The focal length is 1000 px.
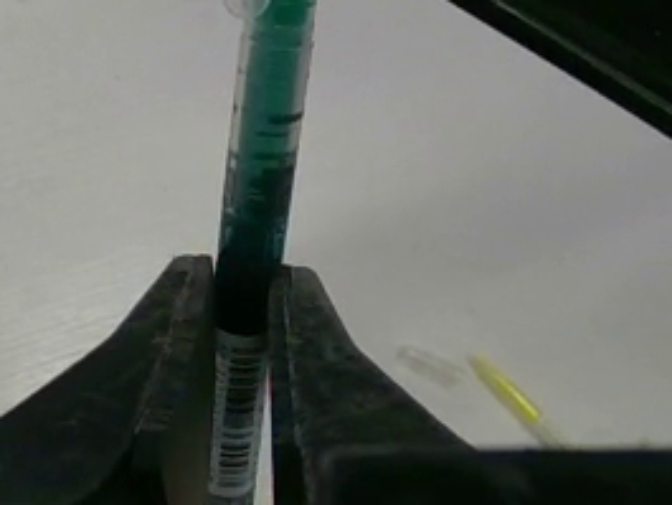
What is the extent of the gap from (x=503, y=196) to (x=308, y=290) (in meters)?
0.442

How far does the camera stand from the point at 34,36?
0.441m

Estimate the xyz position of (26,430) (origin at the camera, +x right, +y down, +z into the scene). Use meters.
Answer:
(-0.027, 0.015, 0.086)

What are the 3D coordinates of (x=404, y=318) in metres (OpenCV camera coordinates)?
(0.033, 0.032, 0.500)

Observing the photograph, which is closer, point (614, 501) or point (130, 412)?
point (614, 501)

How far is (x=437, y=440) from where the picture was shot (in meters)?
0.083

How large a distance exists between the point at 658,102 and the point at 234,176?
5.9 cm

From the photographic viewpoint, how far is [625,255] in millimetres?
596

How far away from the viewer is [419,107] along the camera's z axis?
548 mm

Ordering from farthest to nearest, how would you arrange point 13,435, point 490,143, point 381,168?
1. point 490,143
2. point 381,168
3. point 13,435

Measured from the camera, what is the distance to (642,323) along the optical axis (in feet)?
1.920

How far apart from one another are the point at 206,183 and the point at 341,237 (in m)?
0.074

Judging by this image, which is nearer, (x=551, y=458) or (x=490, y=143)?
(x=551, y=458)

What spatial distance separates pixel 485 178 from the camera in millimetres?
557

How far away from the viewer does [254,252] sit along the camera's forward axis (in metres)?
0.148

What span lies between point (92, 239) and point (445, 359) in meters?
0.187

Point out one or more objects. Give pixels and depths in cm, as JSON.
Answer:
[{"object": "green pen", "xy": [272, 145], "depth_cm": 14.1}]

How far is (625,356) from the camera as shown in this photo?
57.0 centimetres
